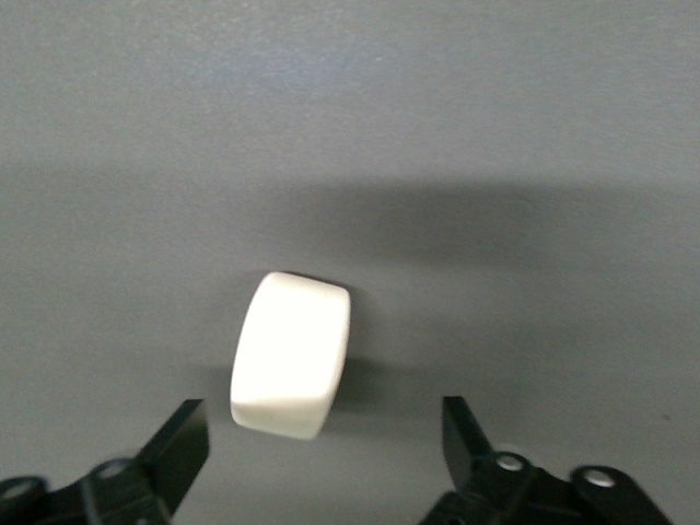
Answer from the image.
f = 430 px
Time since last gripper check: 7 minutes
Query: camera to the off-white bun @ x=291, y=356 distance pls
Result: Approx. 0.148 meters
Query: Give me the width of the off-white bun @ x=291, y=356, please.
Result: Approx. 0.038 meters
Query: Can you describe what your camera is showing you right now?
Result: A smooth, pale object sits on a plain grey surface, with two black gripper fingers visible at the bottom of the view.
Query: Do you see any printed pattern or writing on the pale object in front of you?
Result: No, it looks plain, with no visible pattern or writing.
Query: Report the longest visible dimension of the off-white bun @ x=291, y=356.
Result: Approx. 0.059 meters
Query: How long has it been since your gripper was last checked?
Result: 7 minutes
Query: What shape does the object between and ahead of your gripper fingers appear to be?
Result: A rounded block with curved sides
